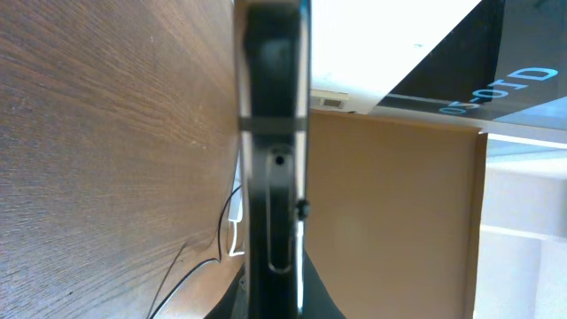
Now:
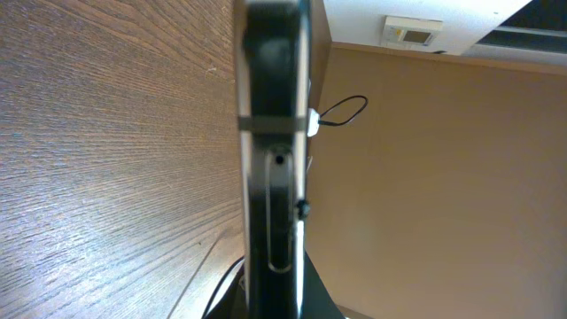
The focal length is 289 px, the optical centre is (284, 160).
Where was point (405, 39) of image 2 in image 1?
[325, 104]
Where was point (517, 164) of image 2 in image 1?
[416, 193]
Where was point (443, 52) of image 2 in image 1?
[354, 112]
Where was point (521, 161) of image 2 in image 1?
[418, 191]
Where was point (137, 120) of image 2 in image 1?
[159, 178]
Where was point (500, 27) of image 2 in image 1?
[390, 94]
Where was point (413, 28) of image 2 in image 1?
[328, 98]
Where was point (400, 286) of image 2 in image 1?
[341, 305]
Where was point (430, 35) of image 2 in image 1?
[341, 102]
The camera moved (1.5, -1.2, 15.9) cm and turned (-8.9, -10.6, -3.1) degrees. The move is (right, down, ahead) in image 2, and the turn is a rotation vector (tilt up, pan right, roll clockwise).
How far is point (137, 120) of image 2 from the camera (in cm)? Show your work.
In image 1: (159, 178)
Lens distortion: small
With the camera's turn undone = (159, 178) rotated by (8.9, 10.6, 3.1) degrees = (219, 128)
Disparity in x = 219 − 137 = 82 px
Pixels from centre = 219 − 284 = -65 px
Depth = (focal length × move right − pixels from centre × move ahead) ÷ disparity = (289 × 1.5 − (-65) × 15.9) ÷ 82 = (433.5 − (-1033.5)) ÷ 82 = 1467 ÷ 82 = 17.9 cm
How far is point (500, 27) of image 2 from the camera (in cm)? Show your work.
In image 1: (390, 94)
Lens distortion: small
With the camera's turn undone = (390, 94) rotated by (8.9, 10.6, 3.1) degrees = (469, 44)
Disparity in x = 469 − 500 = -31 px
Pixels from centre = 469 − 284 = 185 px
Depth = (focal length × move right − pixels from centre × move ahead) ÷ disparity = (289 × 1.5 − 185 × 15.9) ÷ (-31) = (433.5 − 2941.5) ÷ (-31) = -2508 ÷ (-31) = 80.9 cm
